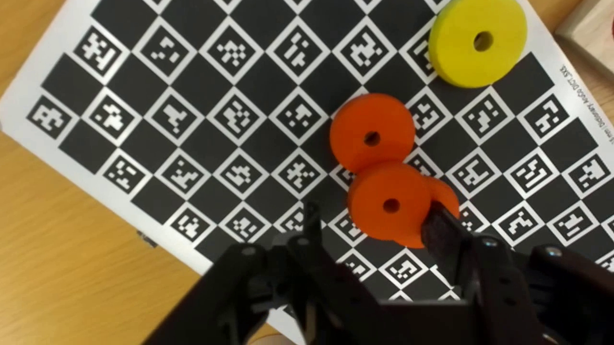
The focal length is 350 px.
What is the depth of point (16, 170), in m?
0.194
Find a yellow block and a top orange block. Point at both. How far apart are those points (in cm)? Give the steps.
Yellow block: pixel (479, 57), depth: about 14.0 cm
Top orange block: pixel (379, 194), depth: about 15.1 cm
Gap in the image plane: about 6.7 cm
Depth gap = 15.1 - 14.0 = 1.1 cm
Distance = sqrt(gap in the image plane^2 + depth gap^2) = sqrt(6.7^2 + 1.1^2) = 6.8 cm
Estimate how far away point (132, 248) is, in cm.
21.4
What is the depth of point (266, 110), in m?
0.158
